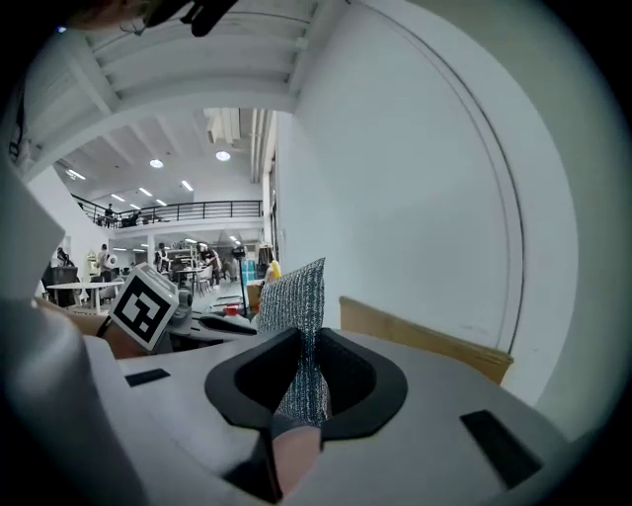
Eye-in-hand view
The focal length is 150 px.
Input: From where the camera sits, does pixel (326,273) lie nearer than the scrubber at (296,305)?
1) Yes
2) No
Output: 2
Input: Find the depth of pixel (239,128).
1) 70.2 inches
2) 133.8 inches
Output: 2
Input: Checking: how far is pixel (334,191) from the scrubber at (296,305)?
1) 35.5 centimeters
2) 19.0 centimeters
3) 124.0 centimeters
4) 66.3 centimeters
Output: 4
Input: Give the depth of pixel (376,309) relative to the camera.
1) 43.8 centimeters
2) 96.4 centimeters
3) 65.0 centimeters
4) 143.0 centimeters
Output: 1
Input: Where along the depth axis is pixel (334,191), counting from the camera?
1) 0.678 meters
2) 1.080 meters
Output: 1
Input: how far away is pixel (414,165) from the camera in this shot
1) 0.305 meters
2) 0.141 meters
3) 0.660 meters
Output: 1
